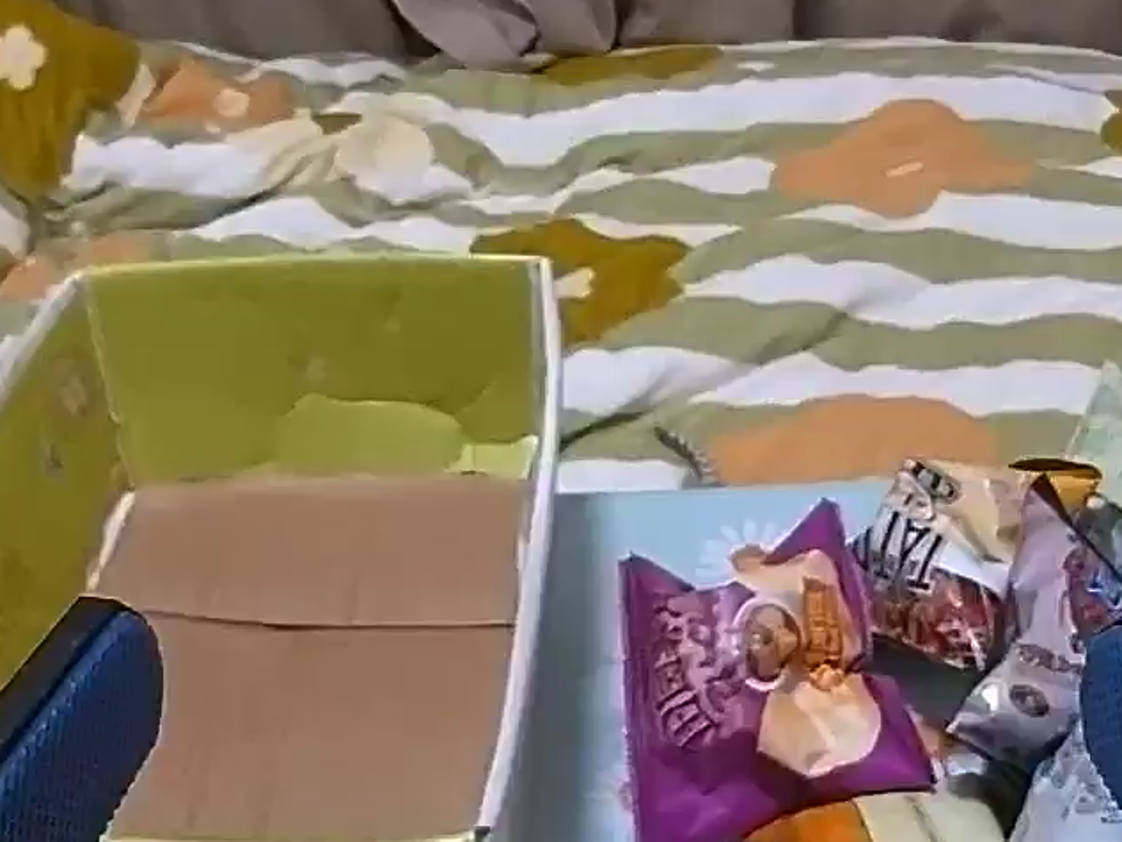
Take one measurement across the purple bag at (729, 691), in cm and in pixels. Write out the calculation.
Real span: about 8.8 cm
Edges: (627, 729), (868, 640)
Span in pixels = sqrt((868 - 627)^2 + (729 - 640)^2) = 257 px
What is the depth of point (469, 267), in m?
0.461
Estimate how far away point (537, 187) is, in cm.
106.9
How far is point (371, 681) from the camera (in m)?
0.405
